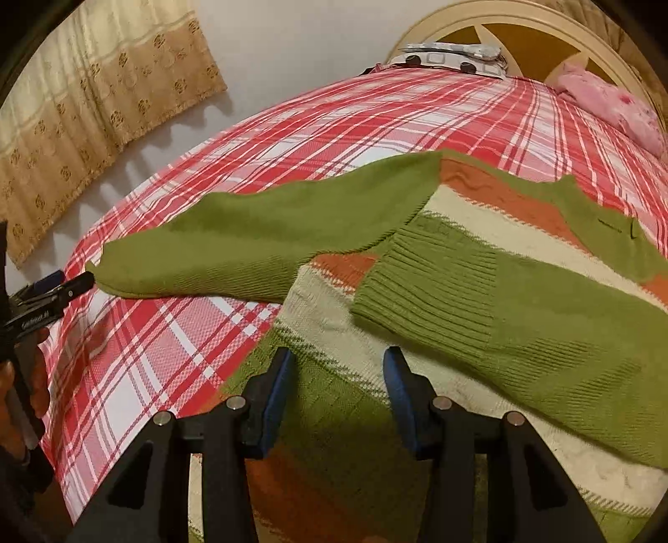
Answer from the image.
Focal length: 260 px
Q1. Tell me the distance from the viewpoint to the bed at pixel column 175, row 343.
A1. 15.0 cm.

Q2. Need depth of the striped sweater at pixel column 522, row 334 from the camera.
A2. 9.3 cm.

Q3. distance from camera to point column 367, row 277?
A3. 12.4 cm.

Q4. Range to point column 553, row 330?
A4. 8.6 cm.

